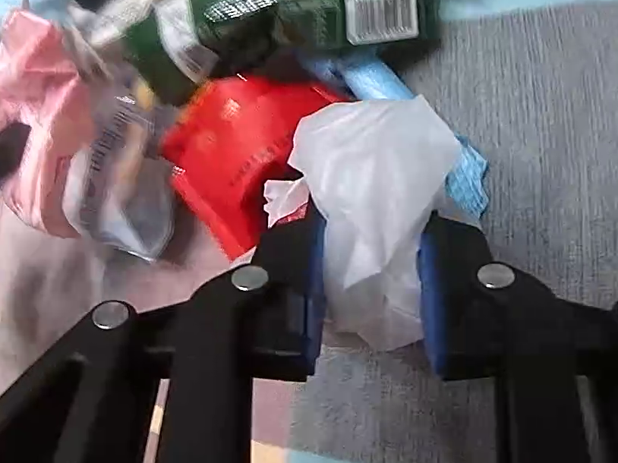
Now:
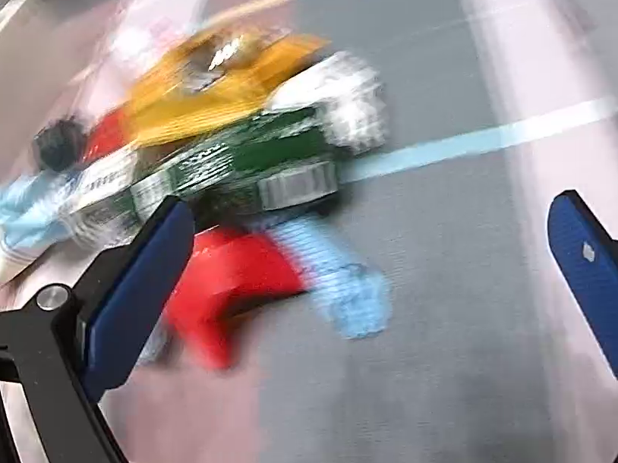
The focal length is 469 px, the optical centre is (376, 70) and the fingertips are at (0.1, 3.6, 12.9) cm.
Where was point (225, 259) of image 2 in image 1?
[275, 111]
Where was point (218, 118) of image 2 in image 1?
out of view
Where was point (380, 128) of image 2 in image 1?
out of view
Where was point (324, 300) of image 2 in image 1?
[414, 163]
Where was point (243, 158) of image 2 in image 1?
out of view
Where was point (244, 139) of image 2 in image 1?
out of view
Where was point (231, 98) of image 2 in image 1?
out of view
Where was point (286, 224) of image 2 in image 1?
[356, 69]
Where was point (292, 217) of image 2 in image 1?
[363, 62]
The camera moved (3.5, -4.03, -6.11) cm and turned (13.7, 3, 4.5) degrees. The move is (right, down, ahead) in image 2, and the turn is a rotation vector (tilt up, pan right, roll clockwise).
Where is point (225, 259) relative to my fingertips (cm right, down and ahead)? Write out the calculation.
Same point in image 1: (275, 111)
Lens distortion: too large to triangulate
Depth ≈ 23.0 cm
Right of the camera ≈ -8.2 cm
Down from the camera ≈ 10.2 cm
Offset = (right, down, depth) − fingertips = (-8.2, 10.2, 23.0) − (0.1, 3.6, 12.9) = (-8.3, 6.6, 10.1) cm
Between the fingers? no
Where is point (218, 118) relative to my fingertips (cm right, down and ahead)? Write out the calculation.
Same point in image 1: out of view, so can't triangulate
Depth ≈ 27.8 cm
Right of the camera ≈ -9.8 cm
Down from the camera ≈ 3.0 cm
Offset = (right, down, depth) − fingertips = (-9.8, 3.0, 27.8) − (0.1, 3.6, 12.9) = (-9.9, -0.6, 14.9) cm
Between the fingers? no
